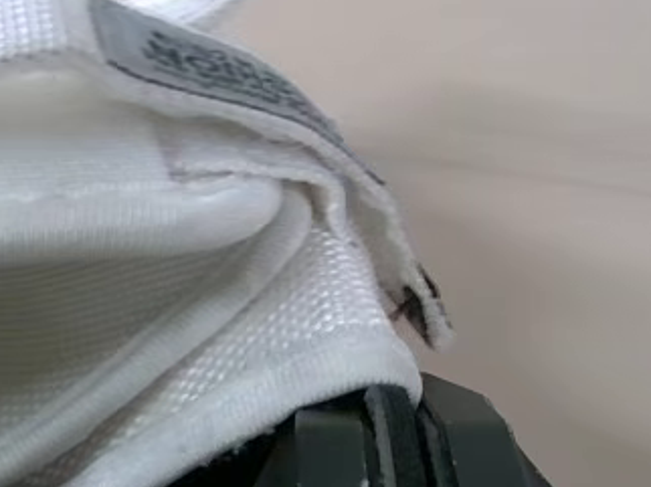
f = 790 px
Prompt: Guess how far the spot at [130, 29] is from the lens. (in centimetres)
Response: approximately 8.3 centimetres

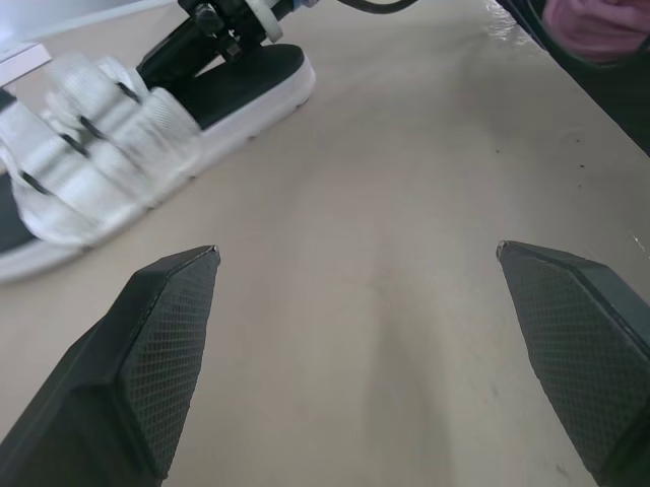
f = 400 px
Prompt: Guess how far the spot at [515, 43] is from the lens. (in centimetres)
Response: approximately 28.3 centimetres

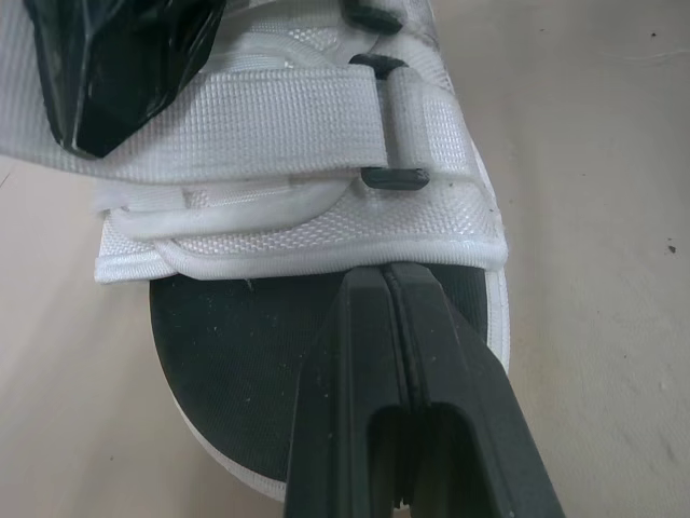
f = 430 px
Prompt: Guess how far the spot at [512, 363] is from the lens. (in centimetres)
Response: approximately 10.6 centimetres

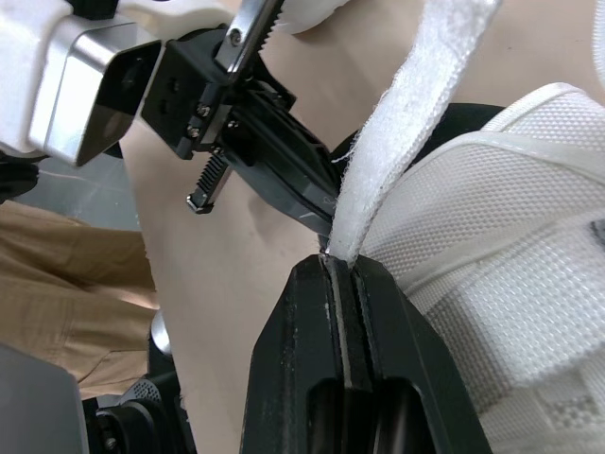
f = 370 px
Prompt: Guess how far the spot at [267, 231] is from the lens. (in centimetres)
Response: approximately 20.9 centimetres

